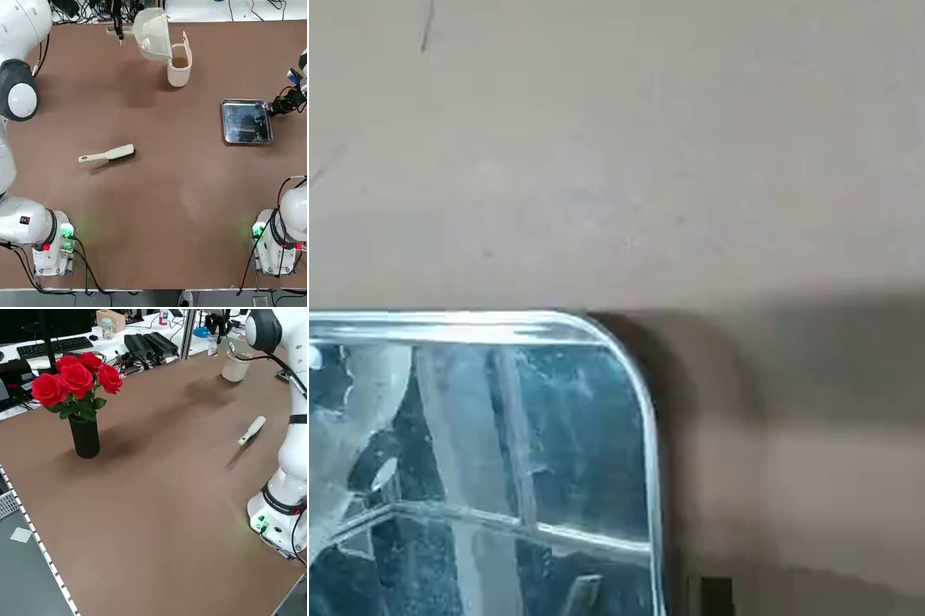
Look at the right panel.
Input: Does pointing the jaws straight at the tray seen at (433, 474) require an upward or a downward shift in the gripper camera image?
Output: up
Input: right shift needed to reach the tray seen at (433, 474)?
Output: no
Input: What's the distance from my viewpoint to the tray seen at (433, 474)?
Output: roughly 221 mm
